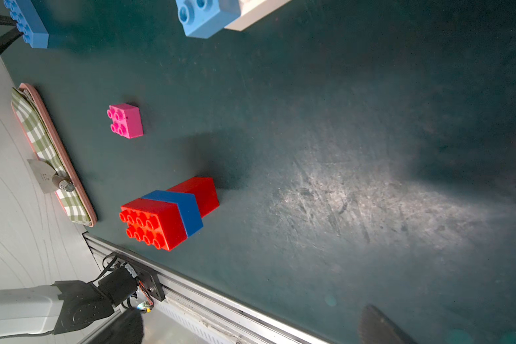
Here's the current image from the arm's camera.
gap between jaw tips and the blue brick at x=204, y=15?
about 0.154 m
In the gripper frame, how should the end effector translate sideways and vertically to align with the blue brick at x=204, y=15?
0.024 m to the left; 0.117 m up
